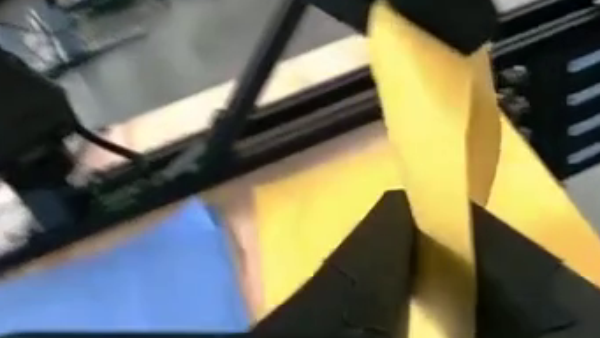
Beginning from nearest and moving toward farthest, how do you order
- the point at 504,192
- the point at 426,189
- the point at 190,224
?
1. the point at 426,189
2. the point at 504,192
3. the point at 190,224

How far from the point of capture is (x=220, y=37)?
283.5 cm

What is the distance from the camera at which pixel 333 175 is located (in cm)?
51.0

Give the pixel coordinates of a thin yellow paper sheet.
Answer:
[444, 178]

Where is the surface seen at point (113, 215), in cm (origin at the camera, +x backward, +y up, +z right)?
(-54.6, -4.1, -16.6)

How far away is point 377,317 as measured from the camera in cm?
6.2

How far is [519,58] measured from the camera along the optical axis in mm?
548

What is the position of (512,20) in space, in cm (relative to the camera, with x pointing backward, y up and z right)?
(-57.5, 15.8, 22.7)

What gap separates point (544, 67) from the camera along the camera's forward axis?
0.553 metres

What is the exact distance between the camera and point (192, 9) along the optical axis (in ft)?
10.651

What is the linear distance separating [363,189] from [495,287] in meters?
0.416

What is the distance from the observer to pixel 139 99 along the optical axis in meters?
2.581

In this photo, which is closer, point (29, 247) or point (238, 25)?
point (29, 247)

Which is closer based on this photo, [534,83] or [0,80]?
[0,80]

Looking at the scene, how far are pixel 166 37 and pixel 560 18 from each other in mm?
2700

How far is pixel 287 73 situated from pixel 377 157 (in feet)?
0.654

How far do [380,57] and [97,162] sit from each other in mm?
574

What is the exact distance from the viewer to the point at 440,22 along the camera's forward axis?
3.41 inches
